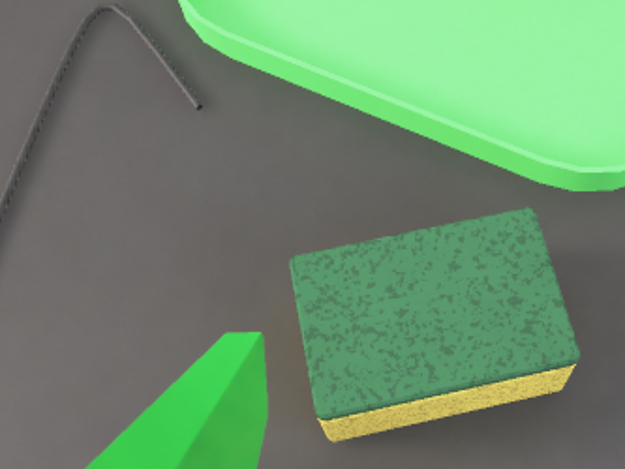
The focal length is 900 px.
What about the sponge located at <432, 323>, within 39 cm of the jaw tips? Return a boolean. True
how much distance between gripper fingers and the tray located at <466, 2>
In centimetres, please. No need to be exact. ~30 cm
